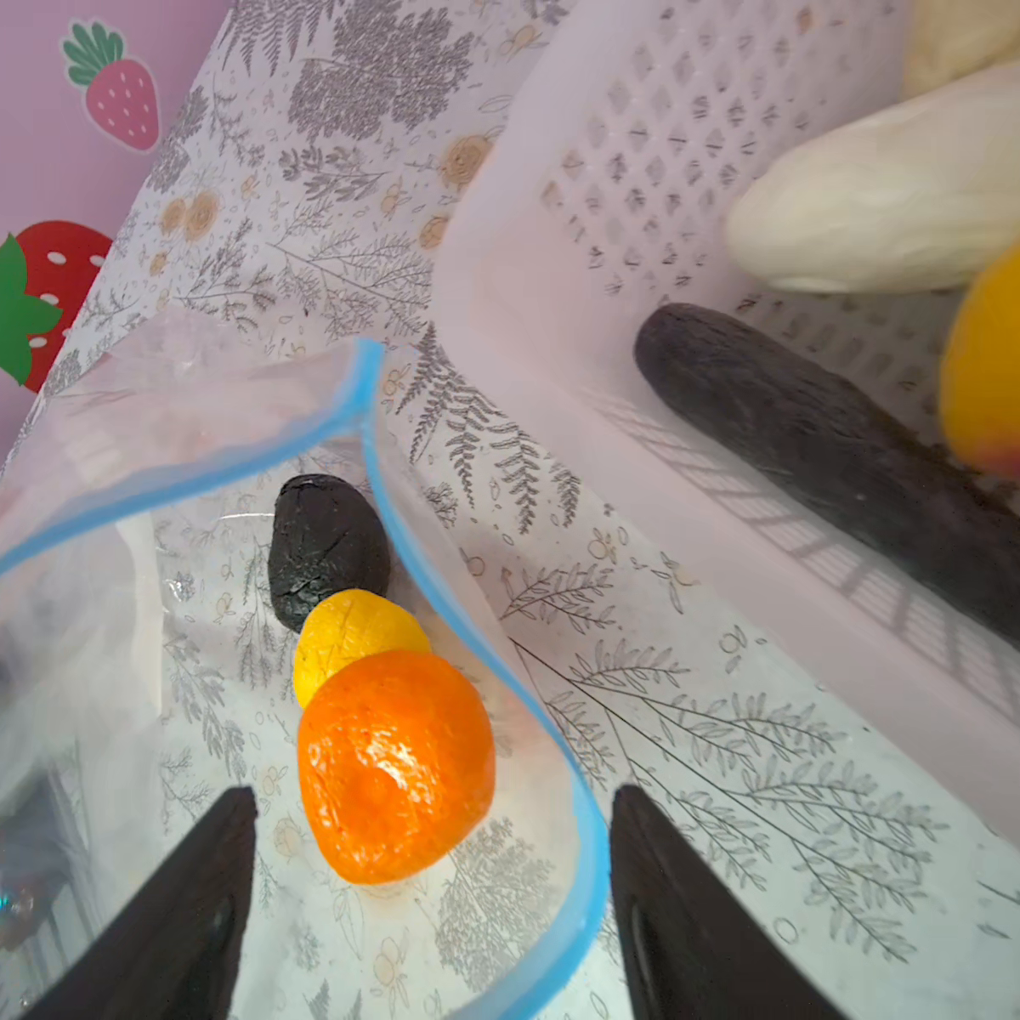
Compared with the white basket located at (x=671, y=93), the orange fruit located at (x=399, y=767) sits to the left in the photo.
Vertical direction in the photo, the orange fruit located at (x=399, y=767) to the white basket located at (x=671, y=93): up.
